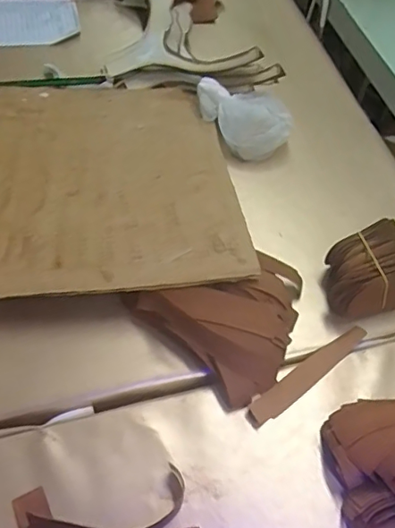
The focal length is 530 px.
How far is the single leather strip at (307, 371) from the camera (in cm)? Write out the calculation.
Edge pixels: (249, 421), (365, 330)
True size: about 11.4 cm
Size in the image = sqrt((365 - 249)^2 + (421 - 330)^2) = 147 px
Depth = focal length * true size / size in the image = 530 * 11.4 / 147 = 41.1 cm
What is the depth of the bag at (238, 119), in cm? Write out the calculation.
Edge pixels: (198, 100), (292, 126)
True size: about 10.2 cm
Size in the image = sqrt((292 - 198)^2 + (126 - 100)^2) = 98 px
Depth = focal length * true size / size in the image = 530 * 10.2 / 98 = 55.2 cm
